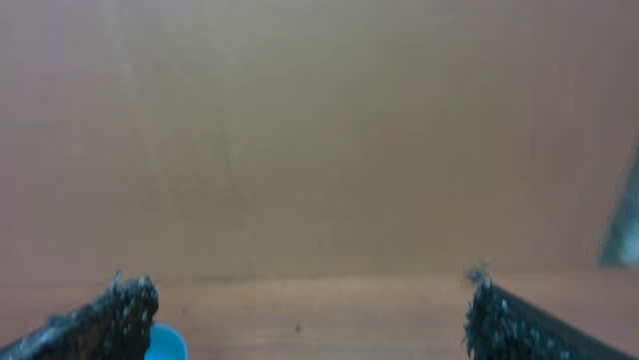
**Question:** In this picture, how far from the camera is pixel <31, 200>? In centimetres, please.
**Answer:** 62.6

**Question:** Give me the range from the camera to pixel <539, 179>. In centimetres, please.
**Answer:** 54.5

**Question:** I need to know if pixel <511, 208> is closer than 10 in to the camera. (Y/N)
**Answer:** N

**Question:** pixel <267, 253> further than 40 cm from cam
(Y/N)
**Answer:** Y

